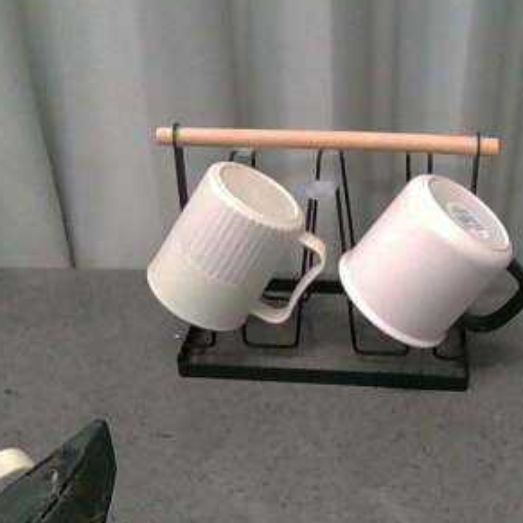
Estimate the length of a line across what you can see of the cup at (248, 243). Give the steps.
True size ≈ 11.6 cm
Edges: (194, 325), (285, 189)
Size in pixels = √((285 − 194)² + (325 − 189)²) = 164 px
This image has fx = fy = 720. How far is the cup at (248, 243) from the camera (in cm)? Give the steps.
Distance from the camera = focal length × true size ÷ size in pixels = 720 × 11.6 ÷ 164 = 50.9 cm
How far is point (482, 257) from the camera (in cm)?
45.6
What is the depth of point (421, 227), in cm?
45.4
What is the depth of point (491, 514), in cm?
43.9
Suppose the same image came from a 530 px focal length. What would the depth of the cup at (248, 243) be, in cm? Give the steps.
Distance from the camera = focal length × true size ÷ size in pixels = 530 × 11.6 ÷ 164 = 37.5 cm
